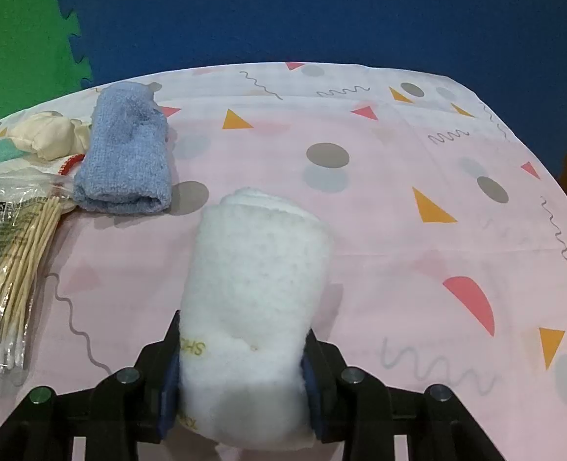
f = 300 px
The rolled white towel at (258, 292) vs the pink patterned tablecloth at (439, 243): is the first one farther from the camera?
Nope
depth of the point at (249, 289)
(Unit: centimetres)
Approx. 8.7cm
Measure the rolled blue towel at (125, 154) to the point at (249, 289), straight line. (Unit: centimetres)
Approx. 12.3cm
